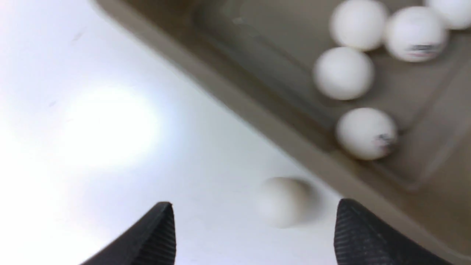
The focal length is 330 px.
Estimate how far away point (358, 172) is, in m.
0.210
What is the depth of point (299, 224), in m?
0.280
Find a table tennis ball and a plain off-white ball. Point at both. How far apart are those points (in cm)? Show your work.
Table tennis ball: at (367, 133), depth ~ 23.8 cm
Plain off-white ball: at (283, 197), depth ~ 24.8 cm
Offset in the image plane ~ 7.5 cm
Depth offset = 24.8 - 23.8 = 1.0 cm
Total distance = sqrt(offset in the image plane**2 + depth offset**2) = sqrt(7.5**2 + 1.0**2) = 7.6 cm
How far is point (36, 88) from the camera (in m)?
0.316
